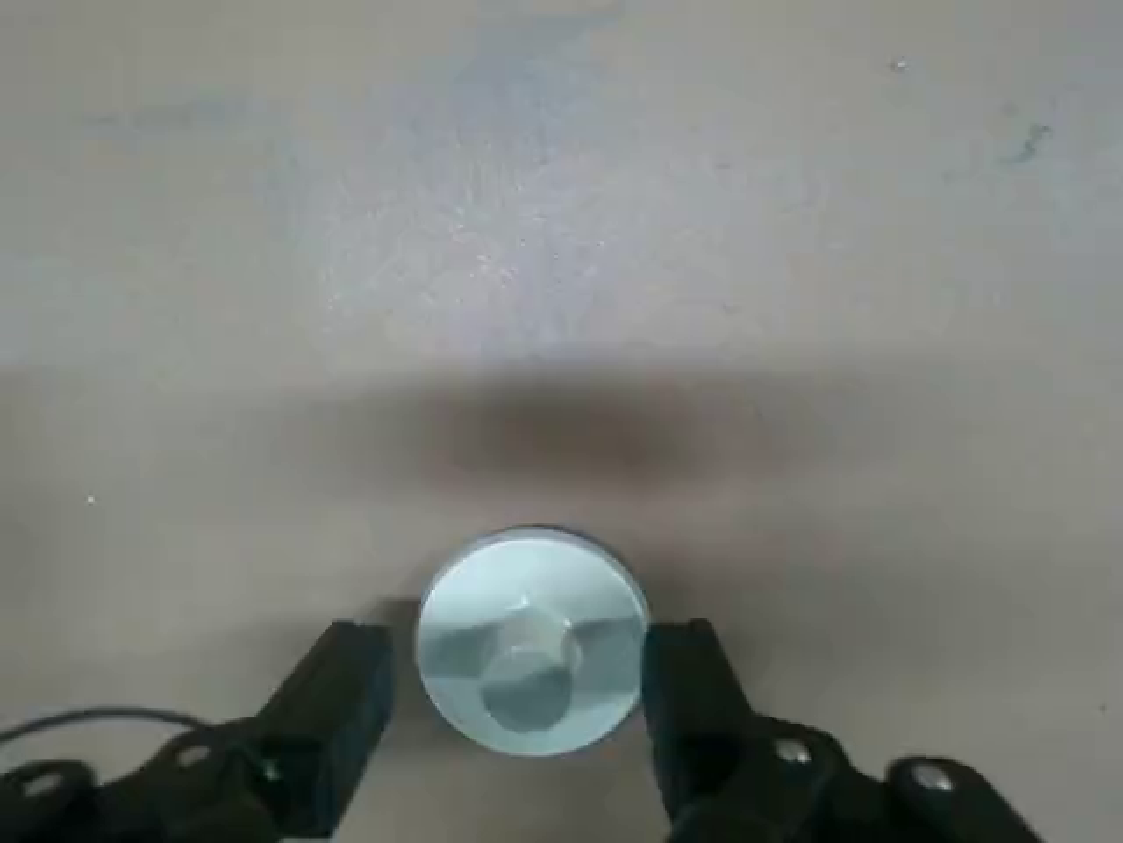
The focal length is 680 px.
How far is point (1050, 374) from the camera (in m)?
0.169
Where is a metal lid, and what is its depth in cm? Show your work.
Position in the image: (530, 641)
Endpoints: (517, 753), (544, 527)
Apparent span = √((544 − 517)² + (753 − 527)²) = 228 px
Physical span ≈ 5.9 cm
Depth = focal length × physical span / apparent span = 680 × 5.9 / 228 = 17.6 cm
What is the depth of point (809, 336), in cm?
16.8
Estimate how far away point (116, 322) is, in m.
0.170
